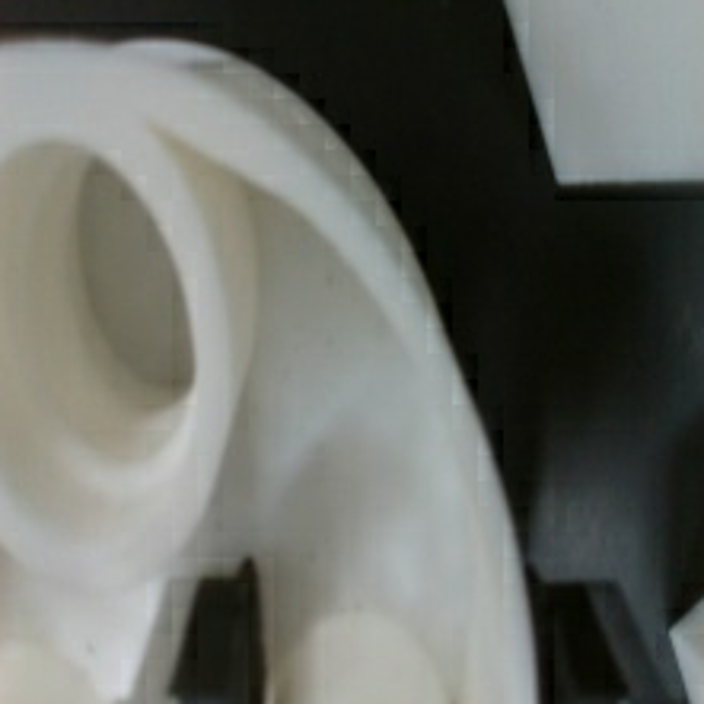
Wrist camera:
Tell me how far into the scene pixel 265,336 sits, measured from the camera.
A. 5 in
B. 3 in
B.
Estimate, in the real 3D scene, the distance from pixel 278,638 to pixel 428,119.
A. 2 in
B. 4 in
A.
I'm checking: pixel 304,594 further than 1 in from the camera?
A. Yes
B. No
A.
